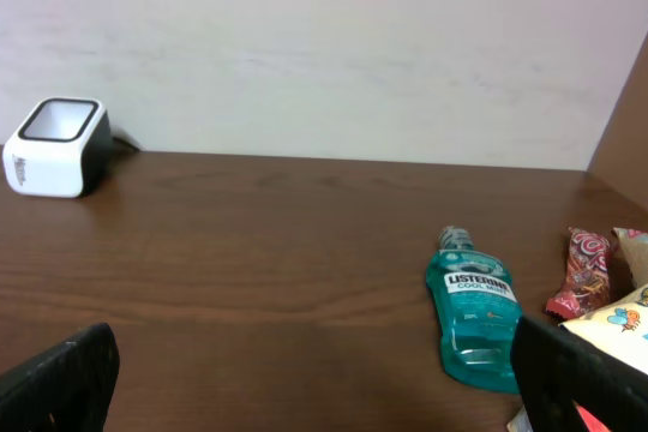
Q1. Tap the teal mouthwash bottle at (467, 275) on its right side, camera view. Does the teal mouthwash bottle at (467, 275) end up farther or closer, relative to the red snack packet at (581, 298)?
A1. Farther

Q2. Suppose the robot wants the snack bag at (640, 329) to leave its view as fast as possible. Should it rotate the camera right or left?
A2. Left

